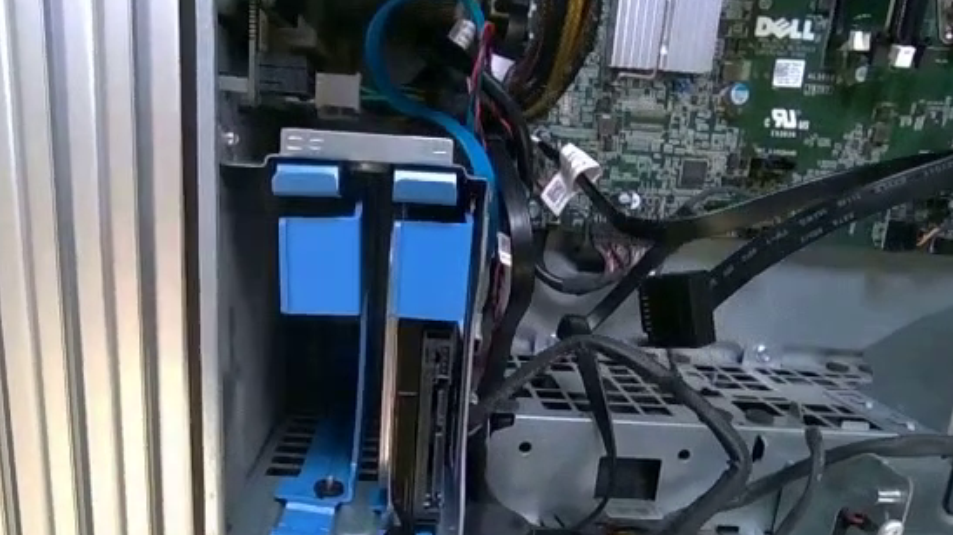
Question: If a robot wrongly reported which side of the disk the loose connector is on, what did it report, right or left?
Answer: left

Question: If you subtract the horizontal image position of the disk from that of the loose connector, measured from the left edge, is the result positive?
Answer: yes

